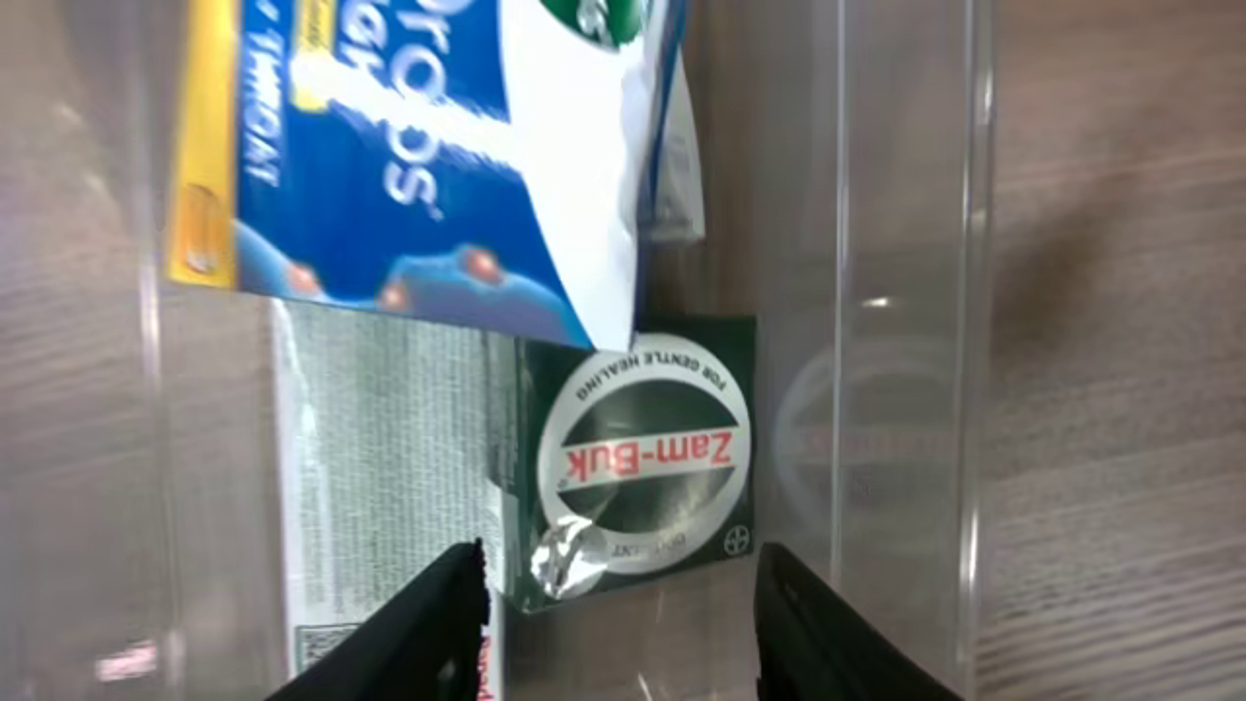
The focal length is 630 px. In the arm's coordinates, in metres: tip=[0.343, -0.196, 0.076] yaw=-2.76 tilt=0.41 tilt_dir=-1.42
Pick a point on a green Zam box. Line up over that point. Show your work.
Green Zam box: at (620, 507)
Where the gripper would land: (598, 479)
Gap right in the picture: about 0.006 m
Gap up in the picture: about -0.008 m
Picture right, in the arm's axes = (cos(yaw), sin(yaw)) = (cos(-2.76), sin(-2.76)) = (-0.928, -0.372)
Picture up, in the arm's axes = (-sin(yaw), cos(yaw)) = (0.372, -0.928)
Move = gap right * picture right + gap up * picture up = 0.006 * (-0.928, -0.372) + (-0.008) * (0.372, -0.928) = (-0.009, 0.005) m
New position = tip + move = (0.343, -0.196) + (-0.009, 0.005) = (0.334, -0.191) m
Length of the move = sqrt((-0.009)^2 + 0.005^2) = 0.010 m
Lined up to begin with (within 0.02 m)? 0.010 < 0.02, so yes
